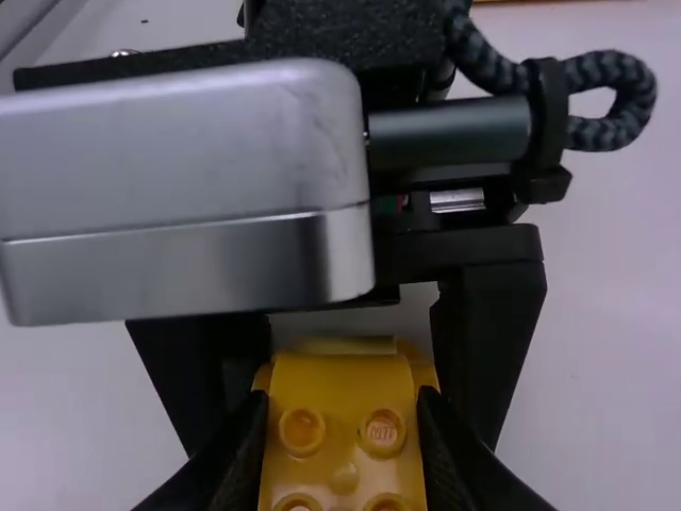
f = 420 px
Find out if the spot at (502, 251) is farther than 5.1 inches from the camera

no

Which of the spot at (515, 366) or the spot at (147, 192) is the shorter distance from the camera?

Closer: the spot at (147, 192)

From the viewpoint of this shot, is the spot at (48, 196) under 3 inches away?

yes

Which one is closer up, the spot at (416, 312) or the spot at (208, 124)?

the spot at (208, 124)

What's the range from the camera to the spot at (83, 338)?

The spot at (83, 338) sits about 6.8 inches away.

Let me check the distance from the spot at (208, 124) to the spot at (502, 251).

The distance is about 2.7 inches.

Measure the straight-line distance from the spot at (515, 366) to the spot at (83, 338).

I get 6.6 inches.

